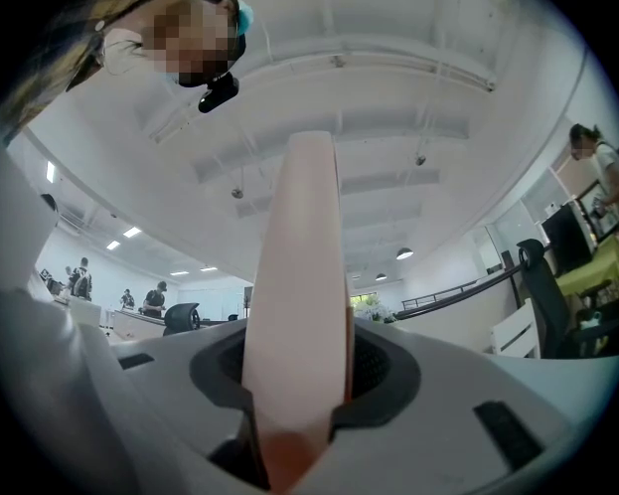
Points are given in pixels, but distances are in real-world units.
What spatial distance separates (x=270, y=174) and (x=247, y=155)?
617mm

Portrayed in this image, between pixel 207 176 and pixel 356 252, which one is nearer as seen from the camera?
pixel 207 176

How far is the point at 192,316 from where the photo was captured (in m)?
0.587

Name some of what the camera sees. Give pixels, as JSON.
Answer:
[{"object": "folder", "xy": [291, 290]}]

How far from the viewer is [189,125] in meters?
1.511

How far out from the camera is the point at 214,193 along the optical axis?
2.859m

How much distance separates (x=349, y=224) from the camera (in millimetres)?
4403

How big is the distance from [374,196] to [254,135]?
9.858 ft

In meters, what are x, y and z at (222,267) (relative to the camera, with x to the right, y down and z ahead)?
(-2.287, 0.544, 3.583)

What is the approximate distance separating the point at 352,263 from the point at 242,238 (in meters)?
4.141

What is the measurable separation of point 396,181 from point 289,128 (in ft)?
8.854

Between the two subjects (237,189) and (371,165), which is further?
(371,165)

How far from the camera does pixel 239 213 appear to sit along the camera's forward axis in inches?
146.12

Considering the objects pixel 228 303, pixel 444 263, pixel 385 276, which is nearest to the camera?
pixel 444 263

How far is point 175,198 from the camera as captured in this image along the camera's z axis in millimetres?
2117

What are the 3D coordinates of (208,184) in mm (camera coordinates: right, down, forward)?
(-2102, -1300, 2608)

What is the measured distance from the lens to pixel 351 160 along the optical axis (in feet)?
8.702

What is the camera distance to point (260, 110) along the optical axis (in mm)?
1648
